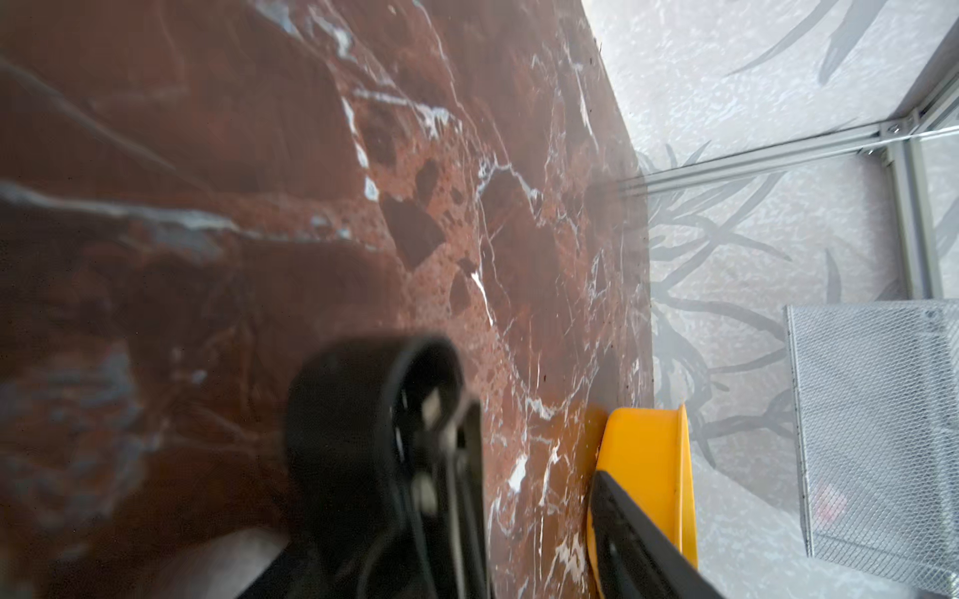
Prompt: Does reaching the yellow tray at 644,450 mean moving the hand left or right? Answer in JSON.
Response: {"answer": "right"}

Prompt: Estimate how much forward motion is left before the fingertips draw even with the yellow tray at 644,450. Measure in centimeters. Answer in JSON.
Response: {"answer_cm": 13.1}

